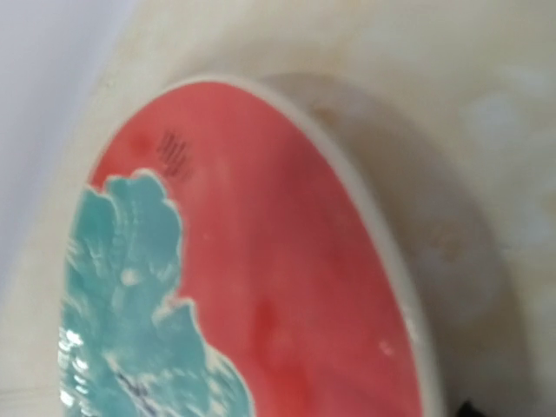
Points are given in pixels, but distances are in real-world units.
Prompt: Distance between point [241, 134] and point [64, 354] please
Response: 17 cm.

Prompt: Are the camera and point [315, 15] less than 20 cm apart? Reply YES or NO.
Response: YES.

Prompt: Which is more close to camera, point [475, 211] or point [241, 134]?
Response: Point [475, 211].

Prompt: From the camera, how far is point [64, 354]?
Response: 22 cm.

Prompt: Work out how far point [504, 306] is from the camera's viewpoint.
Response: 9 cm.

